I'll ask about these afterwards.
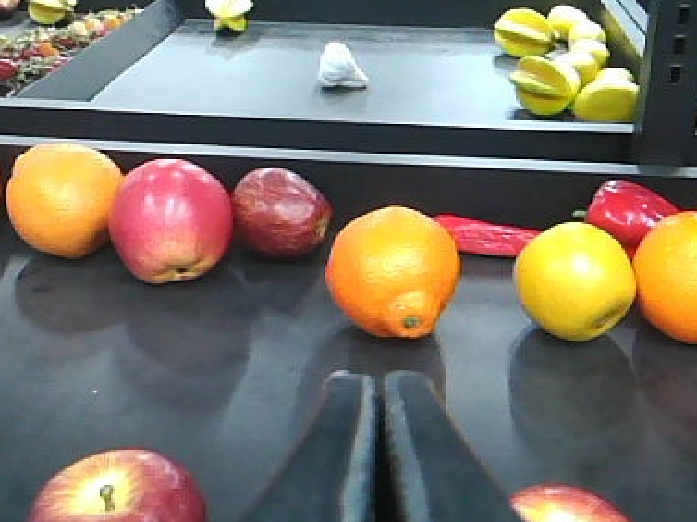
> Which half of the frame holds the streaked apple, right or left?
left
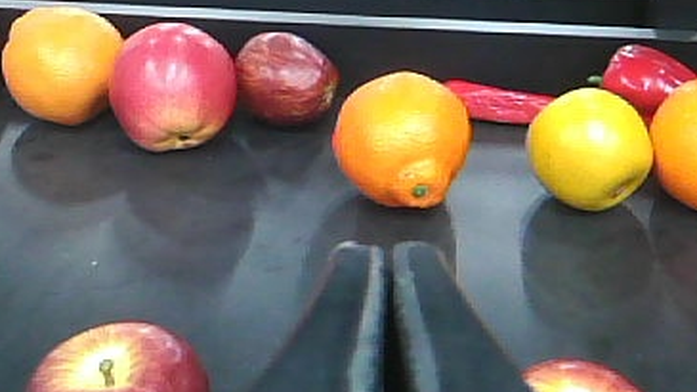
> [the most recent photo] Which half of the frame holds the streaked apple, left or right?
left
